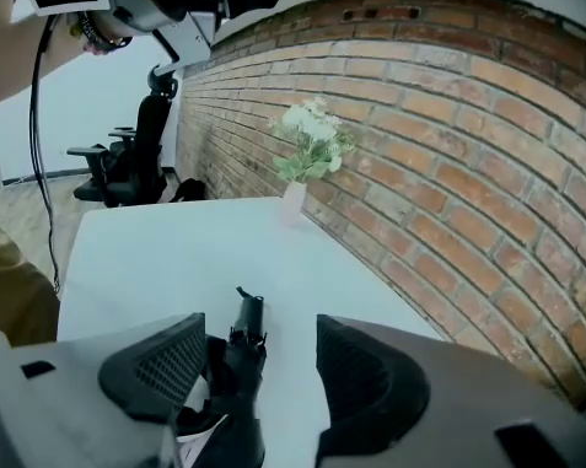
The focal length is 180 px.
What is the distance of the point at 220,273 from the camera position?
309 millimetres

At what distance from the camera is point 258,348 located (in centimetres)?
18.6

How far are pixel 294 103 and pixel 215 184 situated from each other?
29.75 inches

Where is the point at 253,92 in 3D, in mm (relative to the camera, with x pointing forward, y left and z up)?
(682, 152, 630)

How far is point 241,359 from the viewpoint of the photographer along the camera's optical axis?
0.165 m

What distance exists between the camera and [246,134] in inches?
30.12

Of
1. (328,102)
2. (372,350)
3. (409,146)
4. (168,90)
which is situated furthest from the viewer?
(168,90)

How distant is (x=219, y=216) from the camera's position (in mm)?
438

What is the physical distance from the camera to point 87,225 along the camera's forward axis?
24.3 cm

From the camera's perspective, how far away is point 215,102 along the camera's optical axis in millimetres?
951

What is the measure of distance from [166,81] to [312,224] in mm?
1076

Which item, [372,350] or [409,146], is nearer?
[372,350]

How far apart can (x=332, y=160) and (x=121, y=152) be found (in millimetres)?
1252

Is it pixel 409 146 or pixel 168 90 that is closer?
pixel 409 146

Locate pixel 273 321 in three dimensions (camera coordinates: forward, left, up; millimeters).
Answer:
(276, 27, -137)

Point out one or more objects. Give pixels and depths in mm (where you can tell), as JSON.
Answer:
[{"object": "folded umbrella", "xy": [229, 413]}, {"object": "brick wall", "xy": [451, 155]}, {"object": "white table", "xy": [144, 252], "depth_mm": 269}]

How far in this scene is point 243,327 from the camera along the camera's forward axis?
0.645 feet

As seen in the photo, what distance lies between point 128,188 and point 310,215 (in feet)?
3.548
